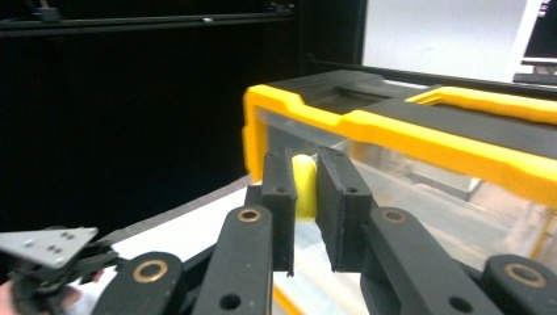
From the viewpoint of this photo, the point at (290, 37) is 152.8 cm away.
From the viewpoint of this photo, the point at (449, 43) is 129.6 cm away.
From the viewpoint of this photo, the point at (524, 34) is 111.2 cm away.
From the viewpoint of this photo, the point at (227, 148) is 150.6 cm away.
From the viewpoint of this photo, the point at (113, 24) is 101.6 cm away.
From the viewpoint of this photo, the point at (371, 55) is 158.4 cm away.
